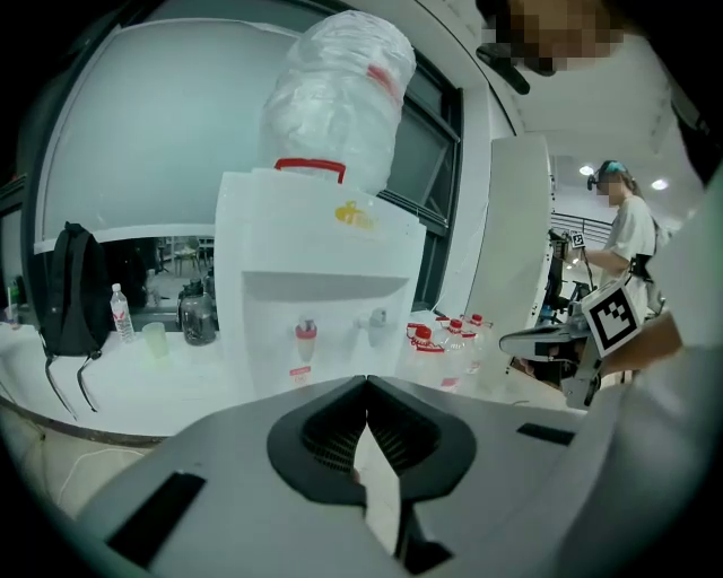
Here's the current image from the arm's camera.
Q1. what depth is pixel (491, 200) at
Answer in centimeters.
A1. 97.0 cm

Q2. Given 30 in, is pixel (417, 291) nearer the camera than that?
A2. nope

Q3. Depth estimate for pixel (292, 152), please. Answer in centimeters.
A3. 18.5 cm

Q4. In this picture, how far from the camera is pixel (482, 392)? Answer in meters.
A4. 0.959 m

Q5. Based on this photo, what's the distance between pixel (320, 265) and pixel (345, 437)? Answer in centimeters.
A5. 15.9 cm

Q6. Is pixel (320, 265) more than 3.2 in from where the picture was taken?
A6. yep

